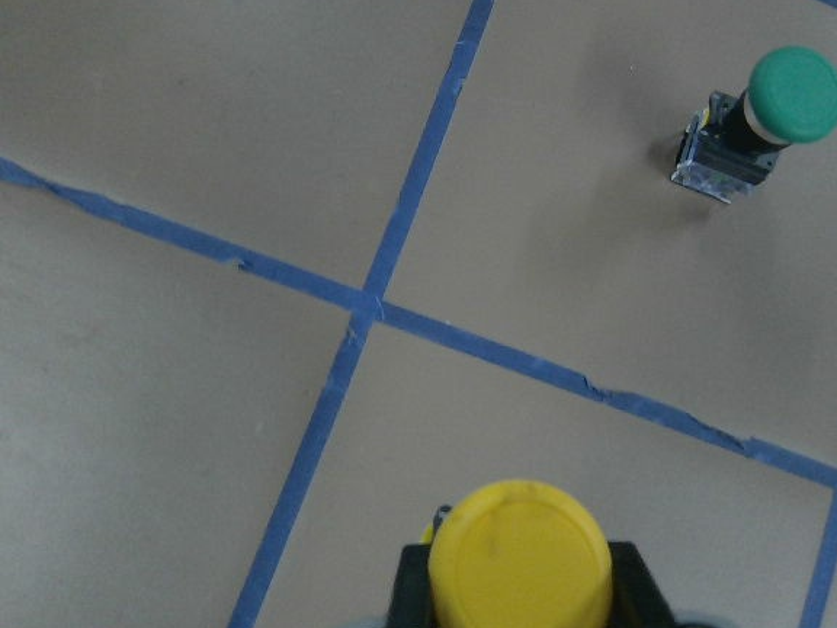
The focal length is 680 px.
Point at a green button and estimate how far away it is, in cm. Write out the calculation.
Location: (795, 87)
Edges: (796, 47), (796, 141)
Size in the image = 141 - 47 = 94 px
Actual size ≈ 3.6 cm
Depth = focal length × actual size / size in the image = 680 × 3.6 / 94 = 26.0 cm
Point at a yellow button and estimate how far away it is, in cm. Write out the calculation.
Location: (518, 554)
Edges: (432, 581), (611, 581)
Size in the image = 611 - 432 = 179 px
Actual size ≈ 3.7 cm
Depth = focal length × actual size / size in the image = 680 × 3.7 / 179 = 14.1 cm
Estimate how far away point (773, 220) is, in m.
0.326
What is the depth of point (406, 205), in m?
0.308
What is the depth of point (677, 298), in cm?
31.7
